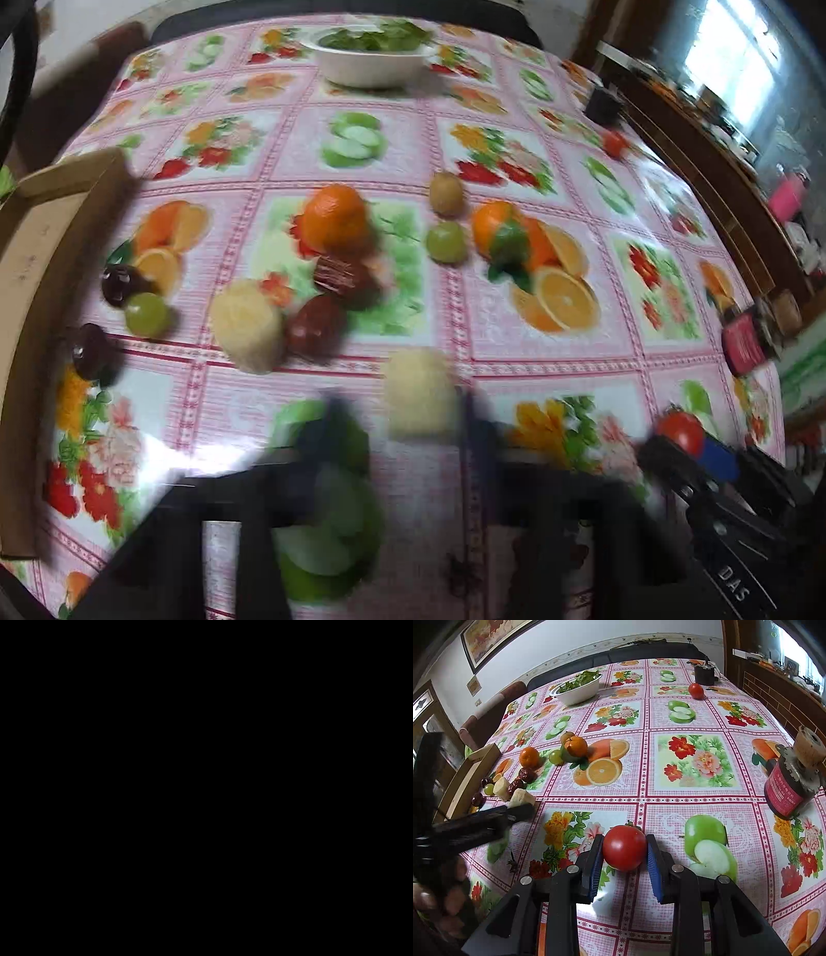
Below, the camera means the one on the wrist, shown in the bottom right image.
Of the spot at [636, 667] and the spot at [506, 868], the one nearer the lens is the spot at [506, 868].
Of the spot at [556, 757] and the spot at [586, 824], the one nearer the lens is the spot at [586, 824].
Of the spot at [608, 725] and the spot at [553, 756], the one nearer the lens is the spot at [553, 756].
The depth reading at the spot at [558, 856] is 139mm.
